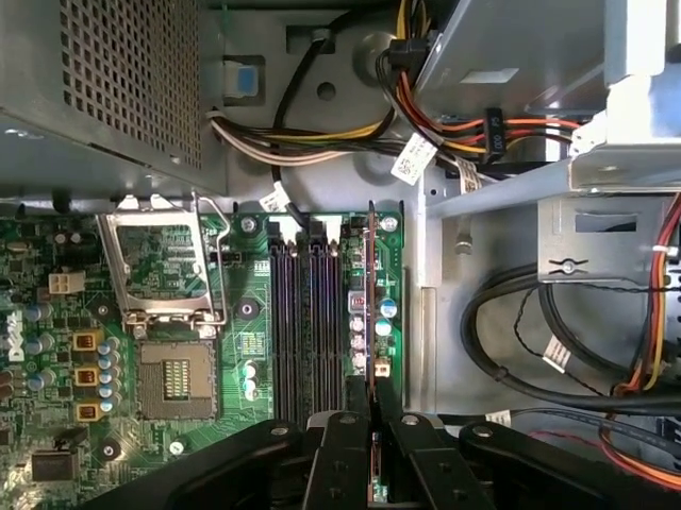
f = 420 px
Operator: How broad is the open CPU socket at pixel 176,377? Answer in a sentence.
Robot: To fit around the open CPU socket at pixel 176,377, the fingers should spread 1.6 inches.
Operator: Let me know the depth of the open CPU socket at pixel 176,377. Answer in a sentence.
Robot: The distance from the camera to the open CPU socket at pixel 176,377 is 8.6 inches.
